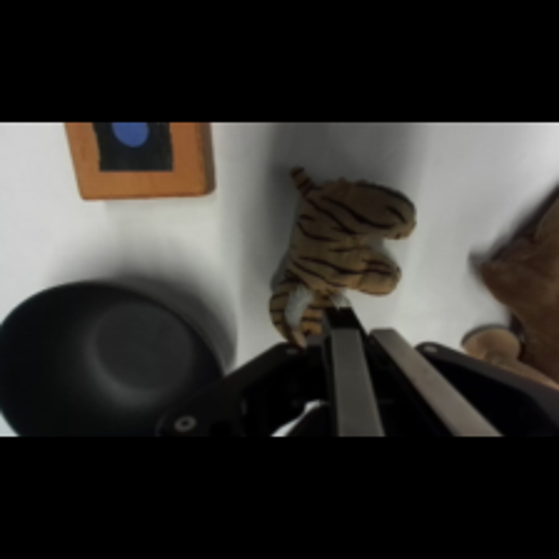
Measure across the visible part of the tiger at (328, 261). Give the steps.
Physical size ≈ 8.3 cm
Edge pixels: (289, 254), (399, 276)
Apparent size = √((399 - 289)² + (276 - 254)²) = 112 px
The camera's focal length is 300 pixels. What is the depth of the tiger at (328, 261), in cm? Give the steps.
Depth = focal length × physical size / apparent size = 300 × 8.3 / 112 = 22.2 cm
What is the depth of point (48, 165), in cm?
24.0
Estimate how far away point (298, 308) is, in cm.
22.8
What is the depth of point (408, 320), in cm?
28.6
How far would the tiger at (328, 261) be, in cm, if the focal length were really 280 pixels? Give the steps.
Depth = focal length × physical size / apparent size = 280 × 8.3 / 112 = 20.8 cm
